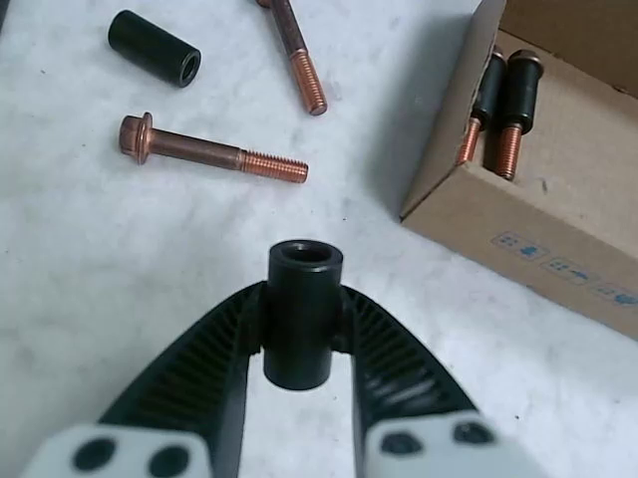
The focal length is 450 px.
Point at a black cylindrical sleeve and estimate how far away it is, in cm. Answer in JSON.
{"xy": [302, 324], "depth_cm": 11.9}
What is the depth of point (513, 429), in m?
0.17
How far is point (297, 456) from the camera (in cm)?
15.0
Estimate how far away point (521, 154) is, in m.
0.22
